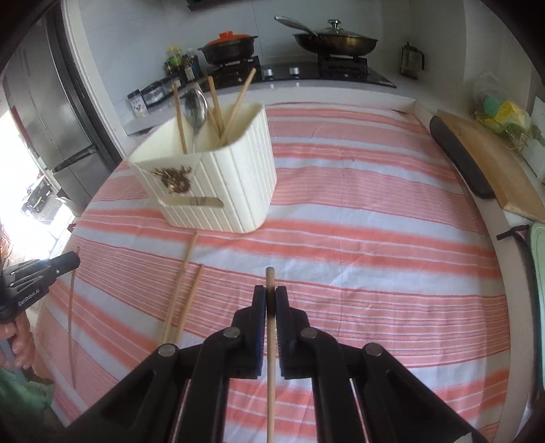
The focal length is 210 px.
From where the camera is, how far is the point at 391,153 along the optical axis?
32.2 centimetres

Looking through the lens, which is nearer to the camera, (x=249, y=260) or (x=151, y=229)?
(x=249, y=260)

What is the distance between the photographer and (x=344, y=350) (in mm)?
66

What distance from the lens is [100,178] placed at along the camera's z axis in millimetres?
804

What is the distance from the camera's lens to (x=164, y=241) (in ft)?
0.934

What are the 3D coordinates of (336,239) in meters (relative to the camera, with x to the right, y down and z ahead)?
(0.081, 0.004, 0.242)

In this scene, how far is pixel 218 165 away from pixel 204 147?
0.125m

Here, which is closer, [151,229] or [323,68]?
[151,229]

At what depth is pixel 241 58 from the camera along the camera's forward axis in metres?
0.600

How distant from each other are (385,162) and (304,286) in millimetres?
262

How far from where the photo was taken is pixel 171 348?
0.062 meters

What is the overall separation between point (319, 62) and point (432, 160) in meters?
0.573

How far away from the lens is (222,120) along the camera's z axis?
0.256 metres

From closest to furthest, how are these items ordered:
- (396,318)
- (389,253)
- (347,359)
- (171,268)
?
(347,359) → (396,318) → (389,253) → (171,268)

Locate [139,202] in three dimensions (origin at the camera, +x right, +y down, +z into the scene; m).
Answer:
(-0.253, -0.065, 0.348)

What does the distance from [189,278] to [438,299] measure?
302mm

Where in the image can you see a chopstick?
[271, 358]

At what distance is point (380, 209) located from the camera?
0.836 feet
